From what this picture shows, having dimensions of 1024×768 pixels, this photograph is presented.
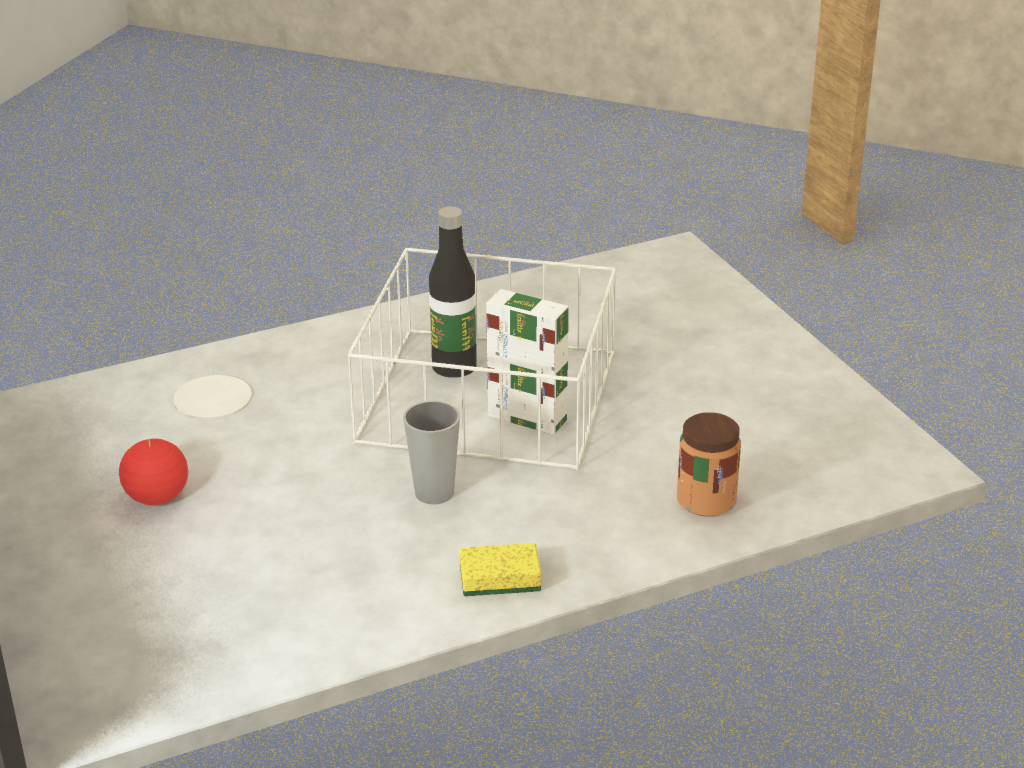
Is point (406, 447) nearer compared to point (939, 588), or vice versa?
point (406, 447)

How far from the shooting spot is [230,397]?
2295 millimetres

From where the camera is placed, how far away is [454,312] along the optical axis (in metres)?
2.286

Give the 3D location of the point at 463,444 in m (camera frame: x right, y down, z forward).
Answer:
(-0.060, 0.075, 2.177)

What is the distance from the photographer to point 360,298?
167.19 inches

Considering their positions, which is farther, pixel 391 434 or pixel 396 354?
pixel 396 354

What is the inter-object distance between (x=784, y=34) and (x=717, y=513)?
3.089 m

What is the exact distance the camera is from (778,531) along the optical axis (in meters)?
2.056

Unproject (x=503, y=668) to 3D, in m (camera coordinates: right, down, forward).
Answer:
(-0.015, 0.507, 3.138)

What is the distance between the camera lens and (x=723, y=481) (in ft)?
6.723

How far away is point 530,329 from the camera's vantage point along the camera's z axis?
2.158 meters

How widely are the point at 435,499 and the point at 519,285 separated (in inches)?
21.17

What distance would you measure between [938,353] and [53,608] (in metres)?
2.568

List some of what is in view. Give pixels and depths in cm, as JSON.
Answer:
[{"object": "cup", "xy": [432, 449], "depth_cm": 205.1}, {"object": "sponge", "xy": [500, 569], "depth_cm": 195.7}]

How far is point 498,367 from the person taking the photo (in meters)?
2.212

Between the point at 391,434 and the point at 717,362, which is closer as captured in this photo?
the point at 391,434

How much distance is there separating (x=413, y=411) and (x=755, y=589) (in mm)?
1408

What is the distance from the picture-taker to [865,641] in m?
3.193
